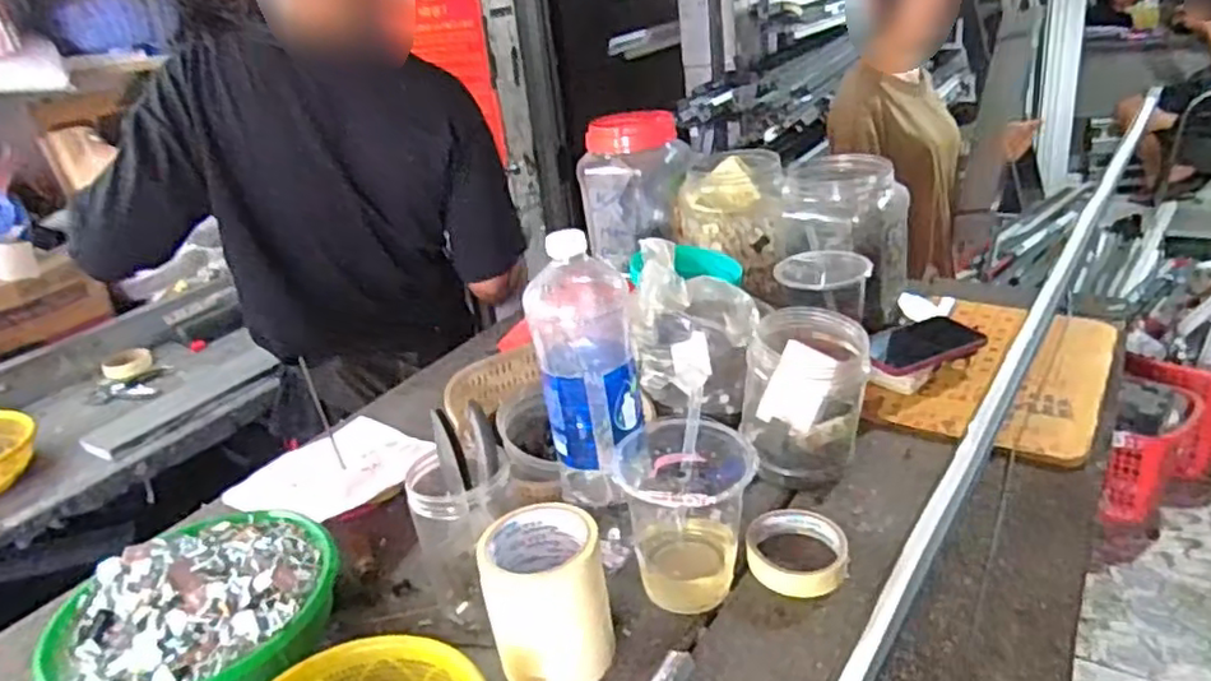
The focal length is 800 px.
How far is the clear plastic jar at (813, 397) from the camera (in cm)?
82.9
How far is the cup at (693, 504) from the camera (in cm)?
67.9
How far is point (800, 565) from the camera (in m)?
0.707
